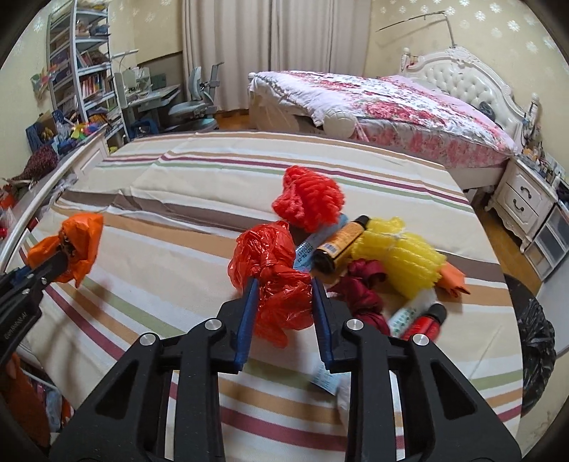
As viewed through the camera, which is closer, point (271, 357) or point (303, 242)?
point (271, 357)

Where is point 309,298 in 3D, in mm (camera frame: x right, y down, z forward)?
(12, 35, 107)

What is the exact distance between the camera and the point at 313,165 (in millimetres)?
314

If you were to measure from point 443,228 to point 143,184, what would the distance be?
0.427m

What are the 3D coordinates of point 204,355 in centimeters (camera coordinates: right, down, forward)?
(-2.6, 4.1, 5.9)

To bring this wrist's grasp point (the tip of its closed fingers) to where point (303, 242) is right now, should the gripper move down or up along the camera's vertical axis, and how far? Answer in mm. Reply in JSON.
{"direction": "up", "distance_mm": 25}

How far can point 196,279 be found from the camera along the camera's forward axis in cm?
17.5

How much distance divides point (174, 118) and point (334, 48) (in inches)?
89.14

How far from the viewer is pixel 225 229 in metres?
0.218

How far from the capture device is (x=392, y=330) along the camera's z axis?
128 millimetres

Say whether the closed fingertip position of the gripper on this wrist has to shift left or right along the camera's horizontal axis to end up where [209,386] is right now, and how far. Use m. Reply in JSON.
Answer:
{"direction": "left", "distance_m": 0.023}

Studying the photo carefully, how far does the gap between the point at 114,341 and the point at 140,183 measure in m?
0.248

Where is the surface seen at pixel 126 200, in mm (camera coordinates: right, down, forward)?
(-231, -41, 257)

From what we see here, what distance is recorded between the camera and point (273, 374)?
0.402ft

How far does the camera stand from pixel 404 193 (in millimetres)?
268

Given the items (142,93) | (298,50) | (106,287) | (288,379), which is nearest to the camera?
(288,379)

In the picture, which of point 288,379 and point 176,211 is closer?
point 288,379

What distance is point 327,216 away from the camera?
0.180 metres

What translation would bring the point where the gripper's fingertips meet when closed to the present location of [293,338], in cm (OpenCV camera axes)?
(0.4, 4.1, 1.3)

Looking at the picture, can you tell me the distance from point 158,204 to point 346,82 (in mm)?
1357

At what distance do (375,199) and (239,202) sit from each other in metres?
0.166

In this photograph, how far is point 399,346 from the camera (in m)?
0.066

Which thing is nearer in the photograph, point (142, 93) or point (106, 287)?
point (106, 287)

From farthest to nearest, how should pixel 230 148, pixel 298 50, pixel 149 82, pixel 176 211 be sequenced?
pixel 298 50, pixel 149 82, pixel 230 148, pixel 176 211

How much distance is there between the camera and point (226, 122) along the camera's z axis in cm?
240.8

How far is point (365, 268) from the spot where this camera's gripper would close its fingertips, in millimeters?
57

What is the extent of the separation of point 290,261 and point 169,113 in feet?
7.936
